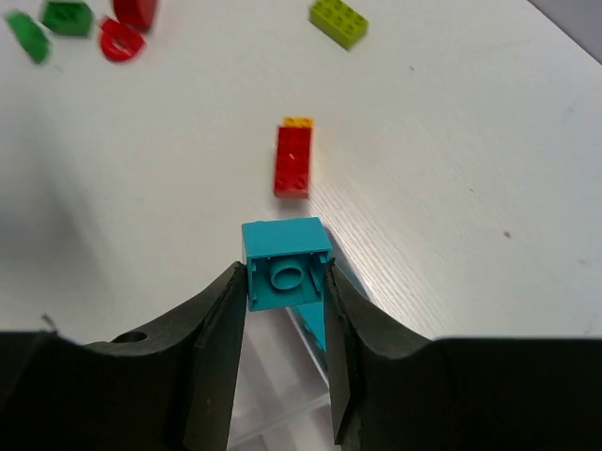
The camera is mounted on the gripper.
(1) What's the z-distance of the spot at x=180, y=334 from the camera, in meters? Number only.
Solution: 0.077
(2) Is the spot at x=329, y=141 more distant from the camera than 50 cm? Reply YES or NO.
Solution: NO
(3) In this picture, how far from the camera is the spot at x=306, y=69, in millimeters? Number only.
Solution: 415
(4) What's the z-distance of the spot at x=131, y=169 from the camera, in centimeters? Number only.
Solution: 39.3
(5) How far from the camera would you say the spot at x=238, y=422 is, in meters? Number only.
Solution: 0.325
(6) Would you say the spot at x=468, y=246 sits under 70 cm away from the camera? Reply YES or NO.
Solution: YES
